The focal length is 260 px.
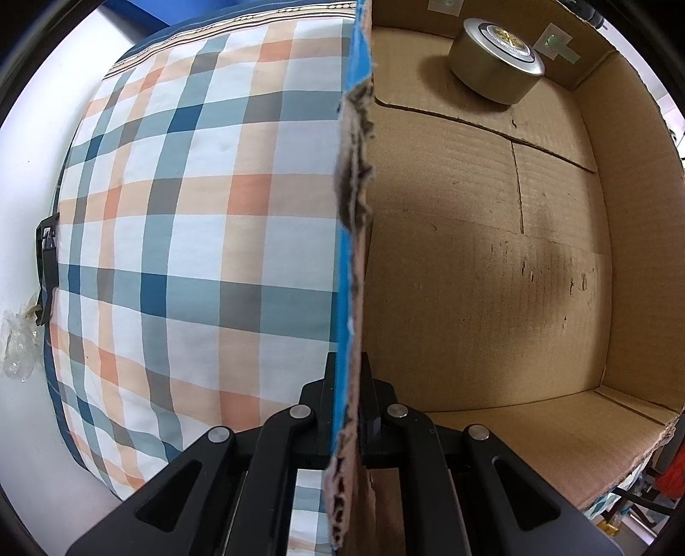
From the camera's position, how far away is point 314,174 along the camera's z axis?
0.518ft

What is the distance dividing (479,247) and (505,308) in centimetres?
4.4

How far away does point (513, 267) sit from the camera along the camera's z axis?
0.15m

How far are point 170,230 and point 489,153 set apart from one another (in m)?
0.24

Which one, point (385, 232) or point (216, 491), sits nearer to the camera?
point (216, 491)

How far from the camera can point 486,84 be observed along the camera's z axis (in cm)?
12.5

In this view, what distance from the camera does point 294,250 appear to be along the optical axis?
0.16 m

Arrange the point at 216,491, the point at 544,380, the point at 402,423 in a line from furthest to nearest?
the point at 544,380 > the point at 402,423 > the point at 216,491

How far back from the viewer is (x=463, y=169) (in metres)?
0.15

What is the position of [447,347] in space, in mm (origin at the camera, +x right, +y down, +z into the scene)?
(63, 35, 149)

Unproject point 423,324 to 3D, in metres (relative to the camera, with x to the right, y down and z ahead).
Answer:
(0.047, 0.021, 0.149)

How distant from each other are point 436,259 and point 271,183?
0.379ft

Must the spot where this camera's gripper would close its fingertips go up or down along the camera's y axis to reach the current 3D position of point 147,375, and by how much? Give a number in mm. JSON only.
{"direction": "down", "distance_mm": 34}

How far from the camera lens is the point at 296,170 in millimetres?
158

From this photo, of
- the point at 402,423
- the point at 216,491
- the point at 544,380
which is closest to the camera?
the point at 216,491

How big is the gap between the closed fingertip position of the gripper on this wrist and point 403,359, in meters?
0.04

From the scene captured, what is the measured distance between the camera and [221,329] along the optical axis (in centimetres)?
15.9

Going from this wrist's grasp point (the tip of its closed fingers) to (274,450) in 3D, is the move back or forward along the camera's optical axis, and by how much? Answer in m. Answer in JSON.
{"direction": "back", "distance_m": 0.073}

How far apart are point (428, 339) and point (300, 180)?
127 mm

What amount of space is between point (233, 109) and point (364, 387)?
212 millimetres

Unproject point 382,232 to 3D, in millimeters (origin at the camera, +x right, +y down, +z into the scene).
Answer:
(23, -34, 150)

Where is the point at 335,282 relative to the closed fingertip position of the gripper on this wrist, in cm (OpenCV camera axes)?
(-0.4, -3.9, 2.7)

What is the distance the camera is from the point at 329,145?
0.516 feet

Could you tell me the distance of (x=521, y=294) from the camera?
0.15 meters

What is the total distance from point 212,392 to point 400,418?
144mm

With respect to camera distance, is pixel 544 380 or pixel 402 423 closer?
pixel 402 423

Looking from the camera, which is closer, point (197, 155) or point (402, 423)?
point (402, 423)
